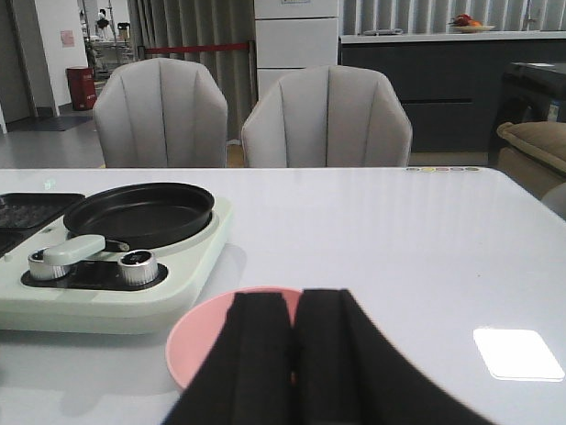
Question: Find the depth of the spot at (x=251, y=133). Give it in m.
Answer: 1.276 m

Question: What's the depth of the spot at (x=486, y=325) in this frame? Give it in m.
Answer: 0.432 m

Question: Which is the more faraway one, the spot at (x=135, y=325) or the spot at (x=217, y=224)?
Answer: the spot at (x=217, y=224)

Question: distance camera the spot at (x=331, y=70)
Give it in m.
Answer: 1.348 m

